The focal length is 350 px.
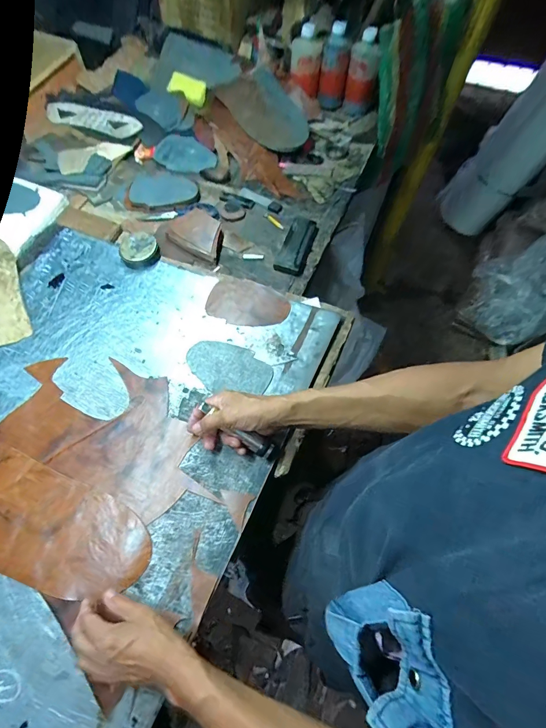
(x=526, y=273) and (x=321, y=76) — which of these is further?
(x=526, y=273)

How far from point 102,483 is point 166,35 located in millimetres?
1271

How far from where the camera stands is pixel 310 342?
60.7 cm

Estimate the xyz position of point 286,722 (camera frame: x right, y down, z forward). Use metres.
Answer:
(0.012, 0.339, 0.288)

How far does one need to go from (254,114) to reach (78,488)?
99.9cm

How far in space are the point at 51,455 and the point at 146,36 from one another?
125.3 centimetres

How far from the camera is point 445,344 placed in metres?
1.770

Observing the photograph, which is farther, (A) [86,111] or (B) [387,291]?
(B) [387,291]

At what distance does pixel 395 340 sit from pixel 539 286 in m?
0.577

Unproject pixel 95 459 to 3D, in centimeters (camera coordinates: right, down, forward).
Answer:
(-27.5, 15.0, 50.5)

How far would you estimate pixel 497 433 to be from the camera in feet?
0.814

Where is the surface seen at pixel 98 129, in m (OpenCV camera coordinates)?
(-0.460, -0.591, 0.968)

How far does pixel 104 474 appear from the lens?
0.494 meters

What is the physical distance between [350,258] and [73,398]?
1075 millimetres

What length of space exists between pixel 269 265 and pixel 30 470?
56.9 cm

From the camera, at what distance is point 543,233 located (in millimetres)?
1583

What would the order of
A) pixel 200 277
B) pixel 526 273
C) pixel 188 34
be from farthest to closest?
pixel 526 273
pixel 188 34
pixel 200 277

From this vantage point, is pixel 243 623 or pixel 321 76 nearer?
pixel 321 76

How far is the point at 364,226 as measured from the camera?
1.329 metres

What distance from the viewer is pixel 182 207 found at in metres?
0.850

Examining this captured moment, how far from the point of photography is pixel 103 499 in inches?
18.73

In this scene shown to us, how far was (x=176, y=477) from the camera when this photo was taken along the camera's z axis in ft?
1.626

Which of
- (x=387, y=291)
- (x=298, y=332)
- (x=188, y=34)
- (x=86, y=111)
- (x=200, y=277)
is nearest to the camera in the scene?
(x=298, y=332)
